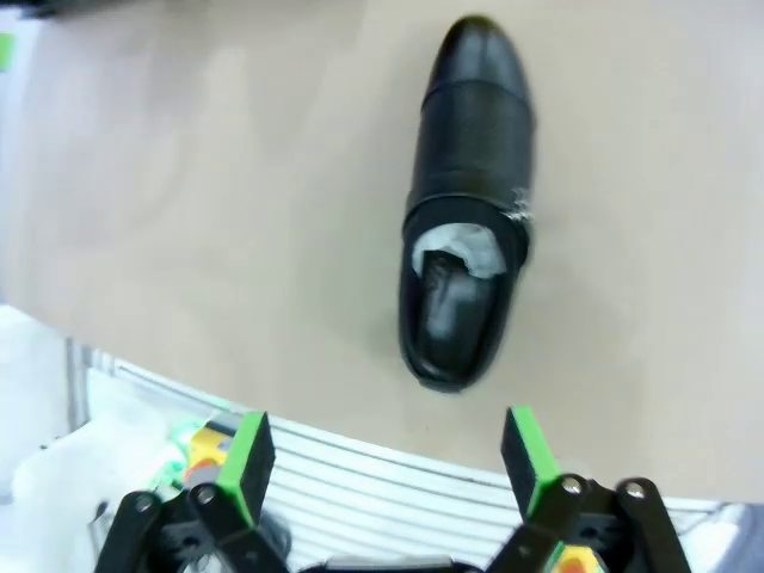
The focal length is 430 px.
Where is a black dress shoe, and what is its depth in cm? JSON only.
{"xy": [468, 223], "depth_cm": 23.6}
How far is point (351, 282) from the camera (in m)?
0.350
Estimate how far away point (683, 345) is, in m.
0.309
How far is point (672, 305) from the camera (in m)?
0.306
